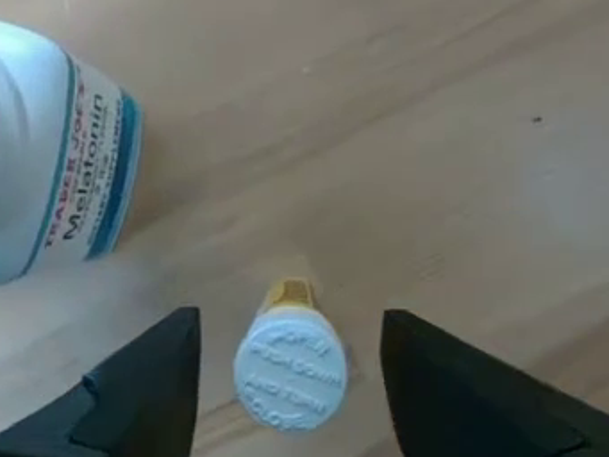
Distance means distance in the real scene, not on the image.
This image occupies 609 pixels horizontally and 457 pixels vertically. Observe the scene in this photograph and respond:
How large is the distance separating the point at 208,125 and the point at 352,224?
0.163 feet

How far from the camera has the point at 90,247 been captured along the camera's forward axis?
13.8cm

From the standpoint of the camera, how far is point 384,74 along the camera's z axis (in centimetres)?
16.4

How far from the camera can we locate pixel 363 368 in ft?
0.547

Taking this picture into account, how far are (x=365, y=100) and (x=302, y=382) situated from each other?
89 millimetres

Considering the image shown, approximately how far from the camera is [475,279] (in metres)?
0.166

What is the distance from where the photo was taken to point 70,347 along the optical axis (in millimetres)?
166

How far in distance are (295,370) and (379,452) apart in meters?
0.077

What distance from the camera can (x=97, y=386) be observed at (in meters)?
0.070

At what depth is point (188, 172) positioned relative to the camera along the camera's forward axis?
16.4cm

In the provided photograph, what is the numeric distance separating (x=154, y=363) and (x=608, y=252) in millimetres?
137

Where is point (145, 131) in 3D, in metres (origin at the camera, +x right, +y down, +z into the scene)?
(-0.046, -0.028, 0.164)

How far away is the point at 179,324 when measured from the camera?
95 millimetres

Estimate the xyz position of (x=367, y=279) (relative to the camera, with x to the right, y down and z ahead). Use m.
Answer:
(0.017, 0.014, 0.166)
